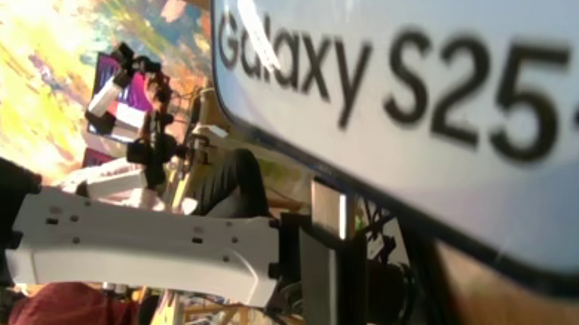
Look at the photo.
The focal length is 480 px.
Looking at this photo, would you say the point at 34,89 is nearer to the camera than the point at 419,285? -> no
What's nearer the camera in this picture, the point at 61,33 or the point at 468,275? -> the point at 468,275
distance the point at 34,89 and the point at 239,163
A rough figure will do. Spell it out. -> one hundred thirty-nine centimetres
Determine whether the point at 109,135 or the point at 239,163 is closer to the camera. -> the point at 239,163
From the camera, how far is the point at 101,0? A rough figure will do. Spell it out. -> two hundred thirty-one centimetres
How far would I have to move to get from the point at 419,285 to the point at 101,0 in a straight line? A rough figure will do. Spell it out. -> two hundred twenty-seven centimetres
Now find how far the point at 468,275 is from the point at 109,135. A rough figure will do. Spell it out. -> two hundred fourteen centimetres
